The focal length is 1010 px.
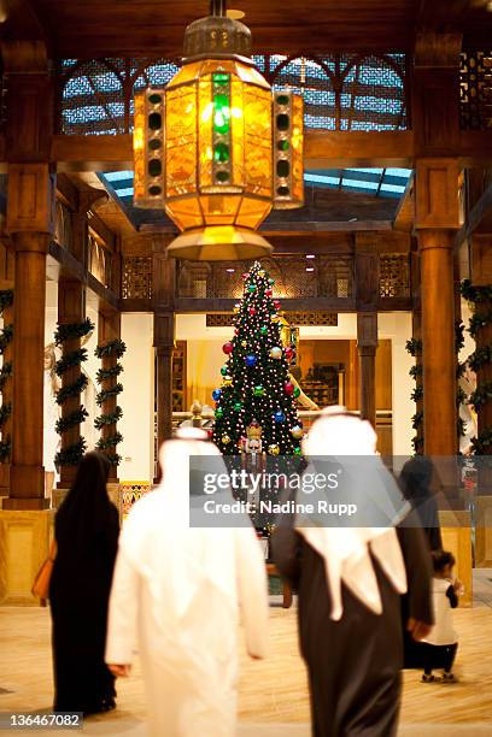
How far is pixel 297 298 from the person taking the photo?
17.2 metres

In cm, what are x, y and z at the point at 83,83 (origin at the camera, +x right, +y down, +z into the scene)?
(-148, -260, 918)

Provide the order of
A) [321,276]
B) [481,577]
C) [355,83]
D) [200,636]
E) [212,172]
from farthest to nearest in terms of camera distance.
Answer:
[321,276], [481,577], [355,83], [212,172], [200,636]

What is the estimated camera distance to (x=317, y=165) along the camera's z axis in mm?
9023

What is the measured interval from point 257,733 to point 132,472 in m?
14.1

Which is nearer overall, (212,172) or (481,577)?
(212,172)

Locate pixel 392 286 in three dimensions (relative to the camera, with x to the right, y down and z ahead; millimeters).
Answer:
(2549, -1437, 17516)

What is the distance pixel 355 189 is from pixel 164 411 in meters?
4.94

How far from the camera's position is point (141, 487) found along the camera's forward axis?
18.1 m

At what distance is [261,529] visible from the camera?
44.6 ft

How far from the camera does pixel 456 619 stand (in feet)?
27.3

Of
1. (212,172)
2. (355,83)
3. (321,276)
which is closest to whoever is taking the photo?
(212,172)

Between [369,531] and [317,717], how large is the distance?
672 mm

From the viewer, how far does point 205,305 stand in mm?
17219

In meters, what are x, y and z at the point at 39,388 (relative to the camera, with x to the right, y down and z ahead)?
(-1.83, 0.18, 8.89)

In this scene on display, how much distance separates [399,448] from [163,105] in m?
15.8

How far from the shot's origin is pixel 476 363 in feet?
35.4

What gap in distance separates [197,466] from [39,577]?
1.71 meters

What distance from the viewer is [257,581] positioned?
11.4ft

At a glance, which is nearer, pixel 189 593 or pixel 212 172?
pixel 189 593

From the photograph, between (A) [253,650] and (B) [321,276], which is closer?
(A) [253,650]

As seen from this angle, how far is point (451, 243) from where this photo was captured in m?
8.90

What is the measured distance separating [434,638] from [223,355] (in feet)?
56.0
